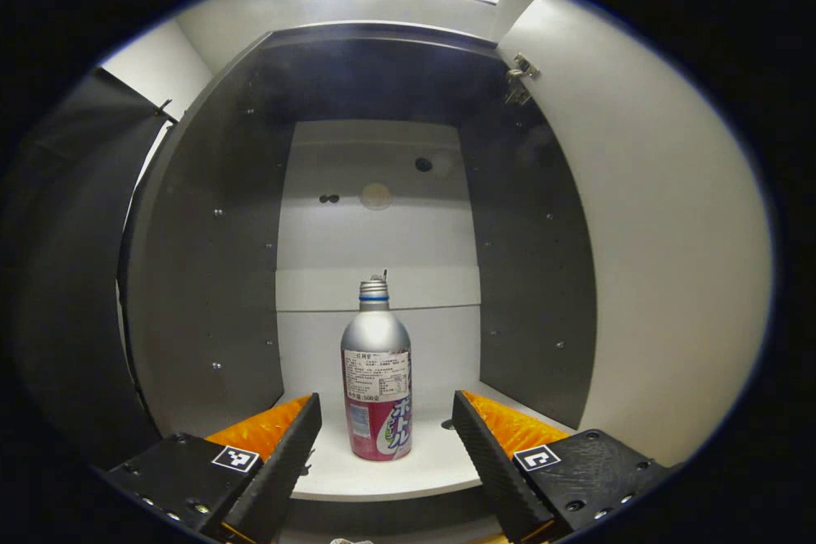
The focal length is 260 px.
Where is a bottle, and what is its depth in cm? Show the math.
Location: (375, 341)
Edges: (342, 367), (410, 364)
Apparent size = √((410 - 342)² + (367 - 364)²) = 68 px
Physical size ≈ 5.4 cm
Distance from the camera = focal length · physical size / apparent size = 260 · 5.4 / 68 = 20.6 cm
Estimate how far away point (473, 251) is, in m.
0.435
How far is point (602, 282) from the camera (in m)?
0.167
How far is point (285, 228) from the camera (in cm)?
40.0
